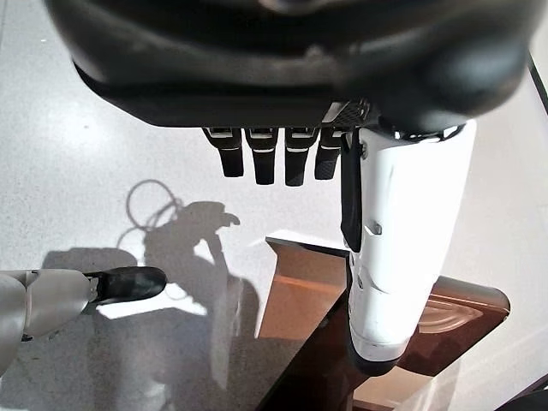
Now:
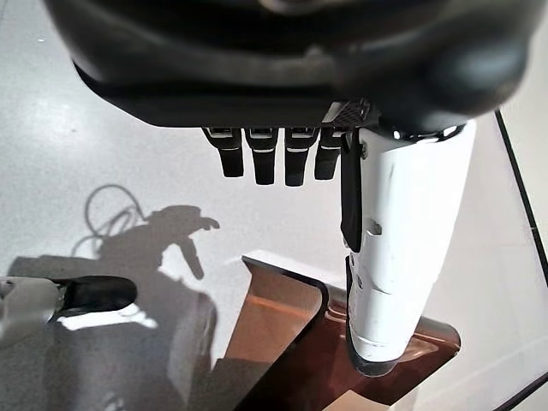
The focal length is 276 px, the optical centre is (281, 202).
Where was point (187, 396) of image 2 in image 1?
[226, 376]
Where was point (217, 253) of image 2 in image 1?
[240, 236]
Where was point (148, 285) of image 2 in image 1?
[176, 272]
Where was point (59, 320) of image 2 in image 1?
[97, 311]
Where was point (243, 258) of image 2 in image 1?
[267, 239]
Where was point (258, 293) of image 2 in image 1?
[285, 273]
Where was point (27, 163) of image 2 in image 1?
[47, 163]
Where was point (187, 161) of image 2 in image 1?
[201, 146]
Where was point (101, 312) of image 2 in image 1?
[135, 301]
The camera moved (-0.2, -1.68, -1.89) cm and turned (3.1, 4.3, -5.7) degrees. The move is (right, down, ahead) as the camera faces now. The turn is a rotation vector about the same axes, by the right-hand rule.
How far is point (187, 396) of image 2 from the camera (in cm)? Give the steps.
In image 1: (226, 376)
Lens distortion: small
With the camera's turn undone = (226, 376) rotated by (-3.1, -4.3, 5.7) degrees = (183, 394)
Parallax in x = 183 - 187 = -4 px, too small to triangulate
Estimated depth ~ 51.5 cm
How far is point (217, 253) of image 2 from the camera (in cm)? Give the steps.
In image 1: (240, 236)
Lens distortion: small
With the camera's turn undone = (240, 236) rotated by (-3.1, -4.3, 5.7) degrees = (214, 246)
Parallax in y = 246 - 253 = -7 px, too small to triangulate
Estimated depth ~ 60.1 cm
